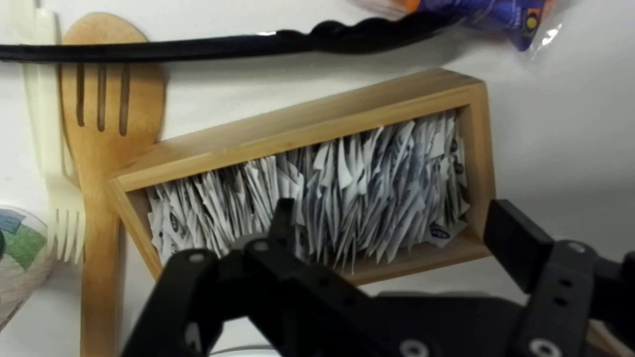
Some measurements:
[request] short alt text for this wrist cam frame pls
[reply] Gripper over an open box of packets
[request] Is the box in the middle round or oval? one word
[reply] Rectangular
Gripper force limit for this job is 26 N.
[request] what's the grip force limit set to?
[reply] 26 N
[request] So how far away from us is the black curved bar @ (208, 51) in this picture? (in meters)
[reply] 0.174 m.
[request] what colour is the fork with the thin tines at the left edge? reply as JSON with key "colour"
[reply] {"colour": "white"}
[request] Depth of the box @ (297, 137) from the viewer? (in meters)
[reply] 0.160 m.
